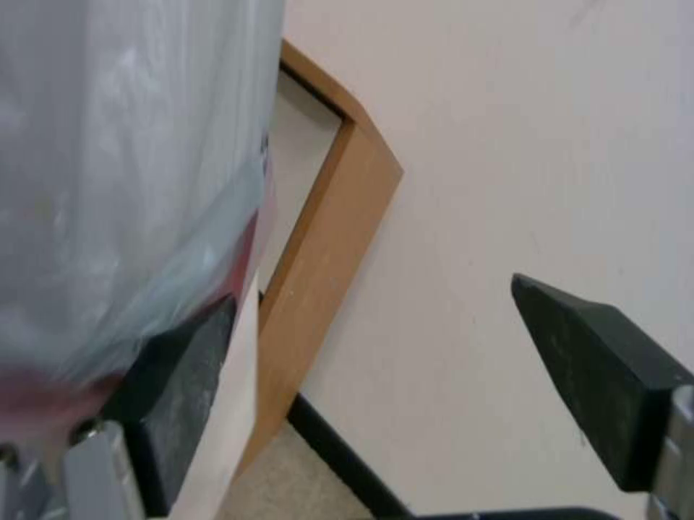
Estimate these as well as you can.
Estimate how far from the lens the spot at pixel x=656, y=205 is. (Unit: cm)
52.4 cm

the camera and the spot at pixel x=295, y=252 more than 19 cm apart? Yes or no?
yes

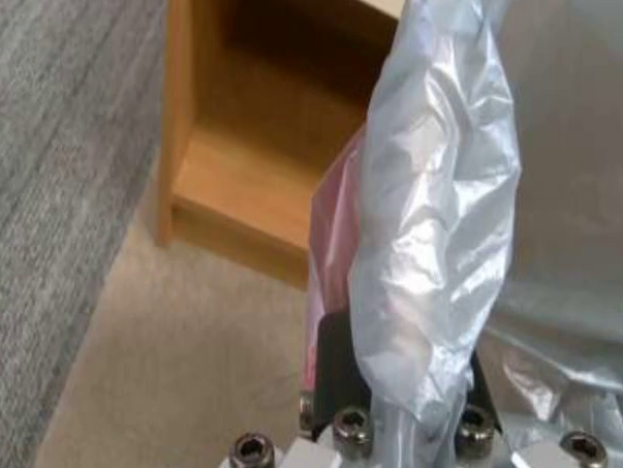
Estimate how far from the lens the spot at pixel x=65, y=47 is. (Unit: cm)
62.1 cm

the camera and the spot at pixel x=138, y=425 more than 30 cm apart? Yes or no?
yes

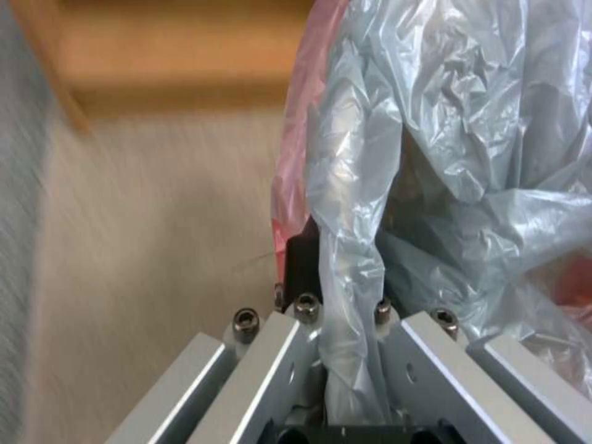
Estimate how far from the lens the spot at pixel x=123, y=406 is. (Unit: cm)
28.6 cm

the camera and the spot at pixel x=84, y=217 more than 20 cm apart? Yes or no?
yes

